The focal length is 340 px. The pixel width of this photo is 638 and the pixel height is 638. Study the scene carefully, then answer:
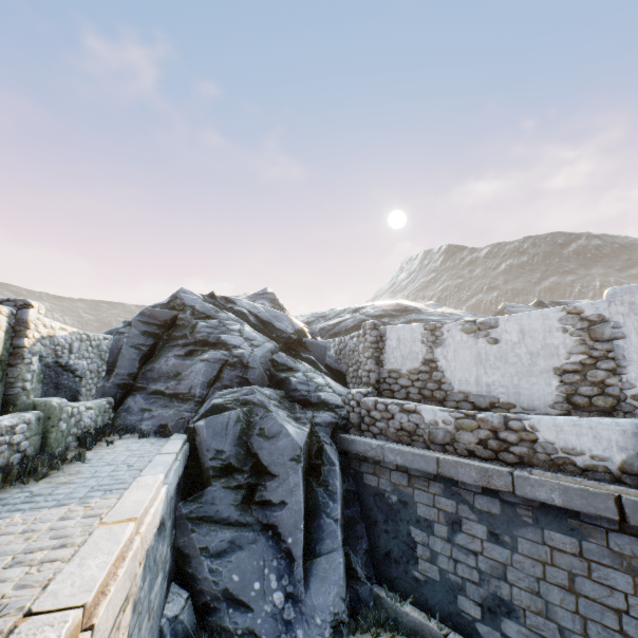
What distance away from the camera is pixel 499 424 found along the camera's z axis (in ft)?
21.2

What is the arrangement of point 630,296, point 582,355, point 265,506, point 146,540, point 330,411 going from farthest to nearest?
point 330,411 → point 265,506 → point 582,355 → point 630,296 → point 146,540

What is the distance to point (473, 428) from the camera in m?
6.82

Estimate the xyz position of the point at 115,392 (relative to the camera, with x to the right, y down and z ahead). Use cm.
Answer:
(-638, 232, 1084)

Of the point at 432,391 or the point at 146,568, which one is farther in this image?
the point at 432,391

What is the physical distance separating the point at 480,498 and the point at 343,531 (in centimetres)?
329

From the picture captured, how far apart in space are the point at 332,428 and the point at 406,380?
2.41 meters

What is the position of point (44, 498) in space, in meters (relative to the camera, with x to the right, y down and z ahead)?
(-3.83, 2.51, 4.88)

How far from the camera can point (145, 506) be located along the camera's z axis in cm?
425

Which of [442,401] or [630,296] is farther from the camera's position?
[442,401]

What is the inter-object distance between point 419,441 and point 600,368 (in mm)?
3776

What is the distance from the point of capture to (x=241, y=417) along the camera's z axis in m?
8.37

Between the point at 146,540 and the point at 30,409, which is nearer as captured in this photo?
the point at 146,540

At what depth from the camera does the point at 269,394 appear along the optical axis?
9.23 m

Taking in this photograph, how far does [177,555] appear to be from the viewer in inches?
293

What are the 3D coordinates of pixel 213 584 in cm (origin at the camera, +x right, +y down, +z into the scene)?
(-198, 505, 657)

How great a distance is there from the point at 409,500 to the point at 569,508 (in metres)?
3.14

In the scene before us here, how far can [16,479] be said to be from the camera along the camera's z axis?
5463mm

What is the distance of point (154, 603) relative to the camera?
17.0ft

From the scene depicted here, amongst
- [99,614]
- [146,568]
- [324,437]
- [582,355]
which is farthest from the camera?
[324,437]

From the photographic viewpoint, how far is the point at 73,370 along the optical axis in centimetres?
907

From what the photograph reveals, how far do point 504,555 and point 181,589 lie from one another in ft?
20.3

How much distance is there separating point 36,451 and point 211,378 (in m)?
3.91
